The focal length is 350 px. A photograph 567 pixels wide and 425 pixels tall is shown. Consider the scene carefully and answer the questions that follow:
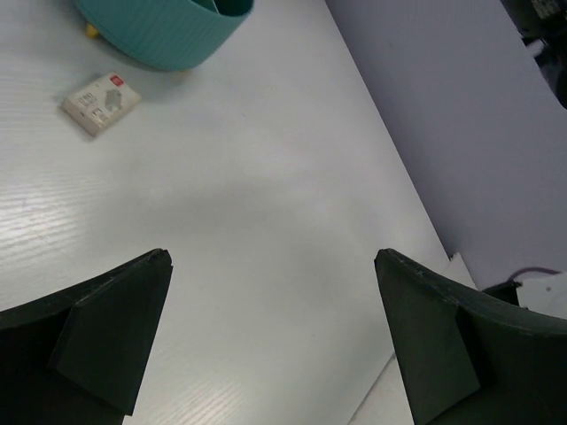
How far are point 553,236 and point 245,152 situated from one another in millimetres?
635

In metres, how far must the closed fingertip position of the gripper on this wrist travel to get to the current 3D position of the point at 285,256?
0.22

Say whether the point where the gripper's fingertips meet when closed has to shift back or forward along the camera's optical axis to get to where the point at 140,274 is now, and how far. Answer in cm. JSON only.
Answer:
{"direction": "back", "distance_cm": 2.9}

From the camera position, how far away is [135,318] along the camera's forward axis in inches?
4.56

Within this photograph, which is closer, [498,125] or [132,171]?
[132,171]

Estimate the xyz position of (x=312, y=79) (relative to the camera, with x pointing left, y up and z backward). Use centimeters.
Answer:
(-4.3, 22.8, -57.0)

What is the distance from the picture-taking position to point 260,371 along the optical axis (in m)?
0.30

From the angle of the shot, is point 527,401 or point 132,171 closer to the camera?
point 527,401

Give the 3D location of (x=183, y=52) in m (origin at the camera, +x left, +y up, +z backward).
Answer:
(0.089, 0.144, -0.301)

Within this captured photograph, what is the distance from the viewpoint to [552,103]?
61.7 cm

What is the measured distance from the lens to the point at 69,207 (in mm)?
233

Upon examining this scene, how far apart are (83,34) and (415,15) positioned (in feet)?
2.18

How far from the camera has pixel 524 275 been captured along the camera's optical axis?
0.70 metres

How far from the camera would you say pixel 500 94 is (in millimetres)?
659

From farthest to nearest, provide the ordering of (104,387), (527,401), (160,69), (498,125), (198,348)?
1. (498,125)
2. (160,69)
3. (198,348)
4. (104,387)
5. (527,401)

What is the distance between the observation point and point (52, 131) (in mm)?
243

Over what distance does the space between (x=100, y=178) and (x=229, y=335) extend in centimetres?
15.9

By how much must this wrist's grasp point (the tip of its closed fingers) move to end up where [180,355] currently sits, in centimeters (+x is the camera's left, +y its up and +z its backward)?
(7.1, -8.4, -10.2)

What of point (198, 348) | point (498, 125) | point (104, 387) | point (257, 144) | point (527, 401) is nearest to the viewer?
point (527, 401)

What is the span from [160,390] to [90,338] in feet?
0.56

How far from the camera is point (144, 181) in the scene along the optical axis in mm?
281

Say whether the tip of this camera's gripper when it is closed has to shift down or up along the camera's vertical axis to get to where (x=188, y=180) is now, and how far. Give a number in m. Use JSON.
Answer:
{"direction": "up", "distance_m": 0.050}

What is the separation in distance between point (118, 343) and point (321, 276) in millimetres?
312

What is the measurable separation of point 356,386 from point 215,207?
247mm

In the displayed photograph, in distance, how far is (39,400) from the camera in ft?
0.24

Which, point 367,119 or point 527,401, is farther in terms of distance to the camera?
point 367,119

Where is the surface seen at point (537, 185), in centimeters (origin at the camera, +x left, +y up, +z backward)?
(-48.2, 6.2, -65.7)
